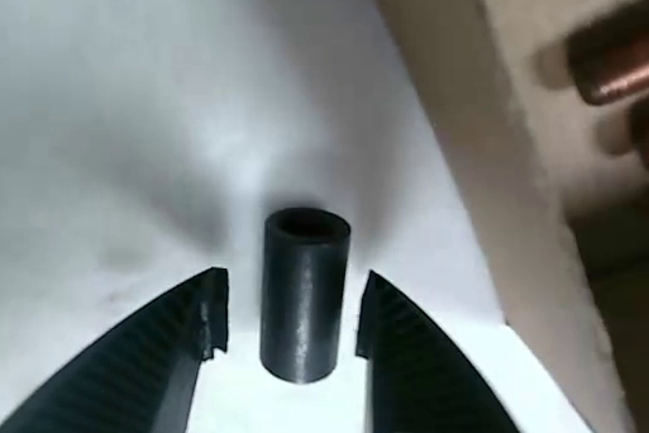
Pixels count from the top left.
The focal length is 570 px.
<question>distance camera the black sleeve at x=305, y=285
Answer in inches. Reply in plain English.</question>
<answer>The z-distance from the camera to the black sleeve at x=305, y=285 is 4.3 in.</answer>
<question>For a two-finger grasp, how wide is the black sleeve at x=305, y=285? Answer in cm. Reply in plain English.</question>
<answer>The physical width of the black sleeve at x=305, y=285 comes out to 1.6 cm.</answer>
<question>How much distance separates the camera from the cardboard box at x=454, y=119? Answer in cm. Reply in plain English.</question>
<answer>The z-distance from the camera to the cardboard box at x=454, y=119 is 9.4 cm.</answer>
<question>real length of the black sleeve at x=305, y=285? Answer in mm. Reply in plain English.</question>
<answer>In the real world, the longest dimension of the black sleeve at x=305, y=285 is about 36 mm.</answer>
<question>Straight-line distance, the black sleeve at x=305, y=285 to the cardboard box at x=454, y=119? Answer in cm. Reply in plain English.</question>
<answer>Measured point to point, the black sleeve at x=305, y=285 and the cardboard box at x=454, y=119 are 4.0 cm apart.</answer>
